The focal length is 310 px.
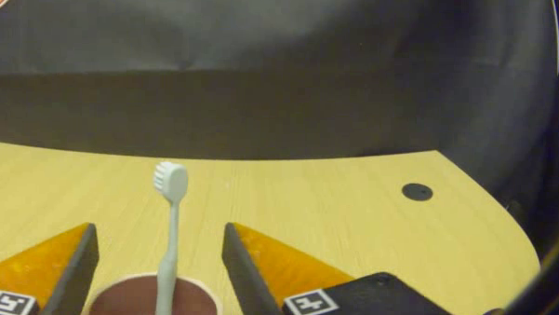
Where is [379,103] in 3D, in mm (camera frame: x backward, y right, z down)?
(-472, 173, -88)

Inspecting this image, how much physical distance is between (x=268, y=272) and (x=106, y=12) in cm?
48.6

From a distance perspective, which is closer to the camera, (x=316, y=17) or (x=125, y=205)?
(x=125, y=205)

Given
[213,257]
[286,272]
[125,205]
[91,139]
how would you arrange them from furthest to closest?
[91,139]
[125,205]
[213,257]
[286,272]

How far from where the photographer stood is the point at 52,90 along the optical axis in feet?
1.306

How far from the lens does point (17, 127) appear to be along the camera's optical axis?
42.1cm

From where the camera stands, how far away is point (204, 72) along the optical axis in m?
0.416

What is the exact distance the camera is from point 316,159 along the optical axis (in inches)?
20.15

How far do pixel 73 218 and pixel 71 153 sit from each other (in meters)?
0.215

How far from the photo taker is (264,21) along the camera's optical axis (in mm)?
395

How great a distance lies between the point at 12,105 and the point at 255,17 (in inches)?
19.84

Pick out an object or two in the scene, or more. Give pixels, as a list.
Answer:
- toothbrush (168, 253)

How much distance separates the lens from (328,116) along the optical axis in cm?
47.4

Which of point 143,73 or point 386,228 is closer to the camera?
point 386,228

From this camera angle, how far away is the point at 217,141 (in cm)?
47.7

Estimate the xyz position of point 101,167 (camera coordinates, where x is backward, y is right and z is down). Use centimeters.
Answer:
(-42.1, -28.2, 2.7)

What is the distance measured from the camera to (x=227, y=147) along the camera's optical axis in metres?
0.485

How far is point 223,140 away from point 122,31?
0.861 feet
